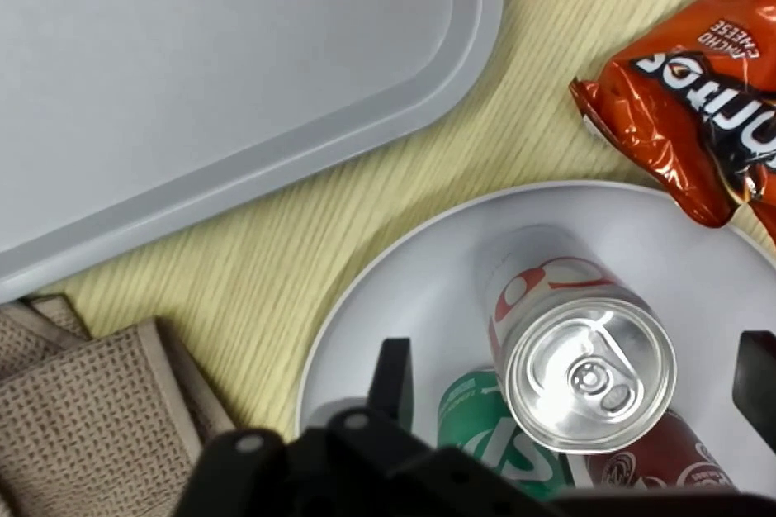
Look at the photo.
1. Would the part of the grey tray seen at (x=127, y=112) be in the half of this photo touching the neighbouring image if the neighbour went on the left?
yes
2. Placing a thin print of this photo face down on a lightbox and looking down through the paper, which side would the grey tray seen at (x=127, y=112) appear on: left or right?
right
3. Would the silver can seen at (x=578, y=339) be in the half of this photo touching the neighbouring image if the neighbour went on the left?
no
